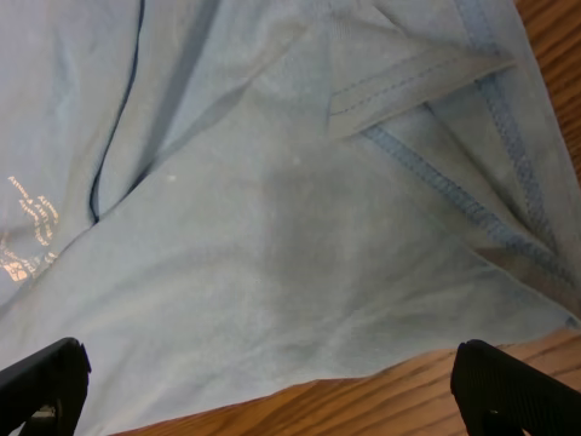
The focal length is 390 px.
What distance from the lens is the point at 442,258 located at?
16.8cm

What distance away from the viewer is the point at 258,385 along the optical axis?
227mm

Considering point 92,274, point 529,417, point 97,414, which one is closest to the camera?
point 529,417

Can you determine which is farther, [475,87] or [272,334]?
[272,334]

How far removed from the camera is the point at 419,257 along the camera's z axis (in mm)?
171

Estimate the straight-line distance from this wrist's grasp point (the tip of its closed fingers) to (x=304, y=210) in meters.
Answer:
0.093

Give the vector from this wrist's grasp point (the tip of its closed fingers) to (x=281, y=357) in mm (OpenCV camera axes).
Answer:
(0, 42, 119)

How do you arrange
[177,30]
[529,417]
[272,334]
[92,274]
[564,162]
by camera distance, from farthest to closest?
[92,274] → [272,334] → [177,30] → [564,162] → [529,417]

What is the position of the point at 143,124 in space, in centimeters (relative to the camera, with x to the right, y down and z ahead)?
(-7.2, -4.6, 18.8)

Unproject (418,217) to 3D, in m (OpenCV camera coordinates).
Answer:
(0.052, 0.000, 0.165)

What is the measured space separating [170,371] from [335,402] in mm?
106

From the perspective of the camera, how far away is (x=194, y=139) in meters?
0.183

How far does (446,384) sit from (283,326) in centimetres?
8.2

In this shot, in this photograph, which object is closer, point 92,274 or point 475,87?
point 475,87

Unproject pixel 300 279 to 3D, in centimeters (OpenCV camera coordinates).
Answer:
(0.5, 3.0, 19.3)

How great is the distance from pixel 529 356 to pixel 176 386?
0.198 meters

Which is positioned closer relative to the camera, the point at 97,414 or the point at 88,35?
the point at 88,35

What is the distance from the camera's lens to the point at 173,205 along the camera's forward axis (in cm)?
20.0

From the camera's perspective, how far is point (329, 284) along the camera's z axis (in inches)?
7.42

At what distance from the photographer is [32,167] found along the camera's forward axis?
221mm

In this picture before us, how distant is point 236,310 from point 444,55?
0.504ft

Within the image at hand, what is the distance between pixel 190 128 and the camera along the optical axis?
0.596 ft

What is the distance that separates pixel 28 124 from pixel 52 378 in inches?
7.29

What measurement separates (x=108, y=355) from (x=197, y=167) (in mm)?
155

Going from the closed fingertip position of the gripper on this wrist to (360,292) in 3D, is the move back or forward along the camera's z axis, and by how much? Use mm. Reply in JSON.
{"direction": "forward", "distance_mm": 90}

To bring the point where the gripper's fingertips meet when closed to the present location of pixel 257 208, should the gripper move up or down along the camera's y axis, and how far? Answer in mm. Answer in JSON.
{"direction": "up", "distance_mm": 39}

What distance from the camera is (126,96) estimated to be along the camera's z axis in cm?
18.7
